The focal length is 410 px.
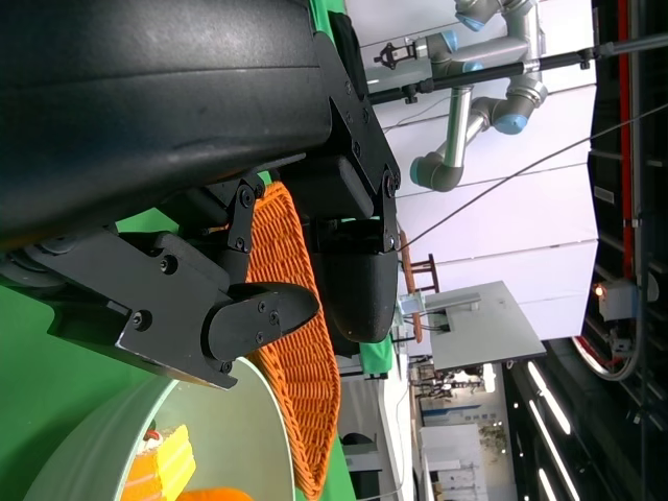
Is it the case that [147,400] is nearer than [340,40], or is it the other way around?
[147,400]

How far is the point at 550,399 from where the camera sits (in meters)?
5.033

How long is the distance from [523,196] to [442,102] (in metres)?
0.602

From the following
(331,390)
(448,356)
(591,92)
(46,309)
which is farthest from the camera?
(591,92)

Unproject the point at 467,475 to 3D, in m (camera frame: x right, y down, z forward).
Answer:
(1.616, 2.875, 5.183)

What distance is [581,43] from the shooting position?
1597 mm

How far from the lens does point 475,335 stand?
1.420 meters

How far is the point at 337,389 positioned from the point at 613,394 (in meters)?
5.615

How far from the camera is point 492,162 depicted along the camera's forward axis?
6.294 feet

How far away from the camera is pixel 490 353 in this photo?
132.5 cm

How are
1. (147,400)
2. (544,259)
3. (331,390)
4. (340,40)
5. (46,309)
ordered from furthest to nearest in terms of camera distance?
(544,259) → (340,40) → (331,390) → (46,309) → (147,400)

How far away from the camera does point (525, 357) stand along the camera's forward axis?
1.285 metres

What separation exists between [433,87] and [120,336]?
2.764 ft

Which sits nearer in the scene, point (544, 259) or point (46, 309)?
point (46, 309)

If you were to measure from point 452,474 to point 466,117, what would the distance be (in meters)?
5.168

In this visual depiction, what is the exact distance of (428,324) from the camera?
5.135 ft

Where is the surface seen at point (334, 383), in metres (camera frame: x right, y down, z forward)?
(-0.009, 0.174, 0.538)

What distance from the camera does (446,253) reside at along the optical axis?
2099mm

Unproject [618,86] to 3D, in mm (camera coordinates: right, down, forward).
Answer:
(2435, -1454, 3531)

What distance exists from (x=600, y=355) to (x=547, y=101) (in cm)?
422.1

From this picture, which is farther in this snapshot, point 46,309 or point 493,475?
point 493,475

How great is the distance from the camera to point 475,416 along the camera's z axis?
16.849 ft

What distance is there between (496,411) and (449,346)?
4.276m
